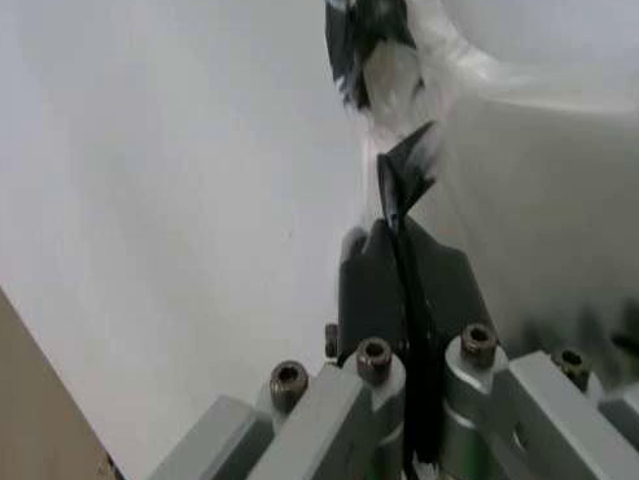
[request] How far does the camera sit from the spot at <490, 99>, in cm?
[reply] 17.0 centimeters
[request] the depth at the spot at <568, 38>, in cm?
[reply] 16.0 centimeters
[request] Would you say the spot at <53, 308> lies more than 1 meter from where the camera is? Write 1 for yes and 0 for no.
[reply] 0
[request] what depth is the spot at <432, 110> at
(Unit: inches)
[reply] 7.0 inches
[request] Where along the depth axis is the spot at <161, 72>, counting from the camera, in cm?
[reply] 31.2 centimeters
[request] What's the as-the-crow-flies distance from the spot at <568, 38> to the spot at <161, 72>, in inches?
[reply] 10.4 inches
